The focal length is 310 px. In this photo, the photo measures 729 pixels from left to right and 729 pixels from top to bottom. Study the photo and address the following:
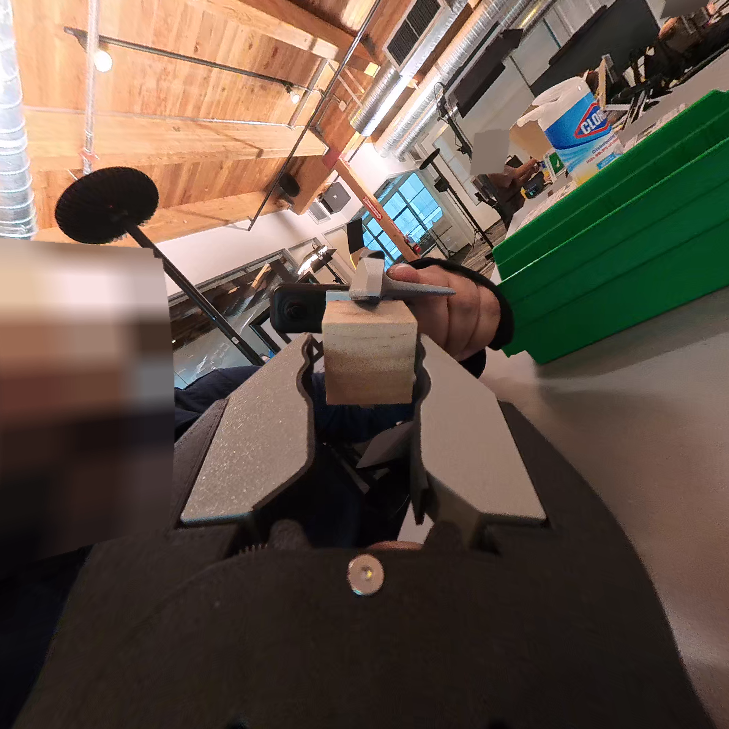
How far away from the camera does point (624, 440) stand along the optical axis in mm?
194

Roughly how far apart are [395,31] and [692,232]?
4739mm

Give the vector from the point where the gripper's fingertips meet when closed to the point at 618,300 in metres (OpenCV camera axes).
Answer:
(0.217, -0.040, 0.108)

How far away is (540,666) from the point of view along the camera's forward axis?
4.1 centimetres

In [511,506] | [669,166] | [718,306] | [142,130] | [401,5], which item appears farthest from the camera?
[401,5]

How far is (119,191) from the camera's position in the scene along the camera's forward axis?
1.281 metres

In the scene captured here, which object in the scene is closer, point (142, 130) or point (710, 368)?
point (710, 368)

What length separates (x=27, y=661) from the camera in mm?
220

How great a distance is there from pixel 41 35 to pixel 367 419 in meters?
3.189

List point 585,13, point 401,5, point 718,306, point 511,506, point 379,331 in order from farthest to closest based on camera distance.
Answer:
point 585,13
point 401,5
point 718,306
point 379,331
point 511,506

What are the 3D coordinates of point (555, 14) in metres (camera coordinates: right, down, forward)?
(2.976, -5.440, 4.761)

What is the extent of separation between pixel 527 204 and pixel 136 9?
2946 mm

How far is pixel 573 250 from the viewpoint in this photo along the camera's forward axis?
0.814 ft

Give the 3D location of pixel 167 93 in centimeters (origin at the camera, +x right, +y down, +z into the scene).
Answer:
(-176.2, -242.5, 273.8)

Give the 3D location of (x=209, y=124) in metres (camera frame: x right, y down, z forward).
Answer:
(-1.670, -2.579, 3.284)

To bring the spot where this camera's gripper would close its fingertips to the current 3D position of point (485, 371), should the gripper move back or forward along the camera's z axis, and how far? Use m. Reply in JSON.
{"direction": "forward", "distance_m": 0.245}

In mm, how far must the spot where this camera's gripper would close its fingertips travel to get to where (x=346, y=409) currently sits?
314

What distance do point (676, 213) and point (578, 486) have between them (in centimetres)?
26.5

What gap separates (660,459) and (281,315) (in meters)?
0.277

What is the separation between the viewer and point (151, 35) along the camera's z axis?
2282 mm

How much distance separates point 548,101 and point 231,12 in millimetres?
2974

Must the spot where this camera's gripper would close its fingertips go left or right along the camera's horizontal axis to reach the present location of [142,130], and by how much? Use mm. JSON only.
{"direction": "left", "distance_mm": 1970}

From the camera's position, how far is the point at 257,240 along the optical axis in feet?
15.698

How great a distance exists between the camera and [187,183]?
3777 mm

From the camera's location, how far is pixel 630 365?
0.239m

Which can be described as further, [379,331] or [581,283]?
[581,283]

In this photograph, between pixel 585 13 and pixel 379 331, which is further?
pixel 585 13
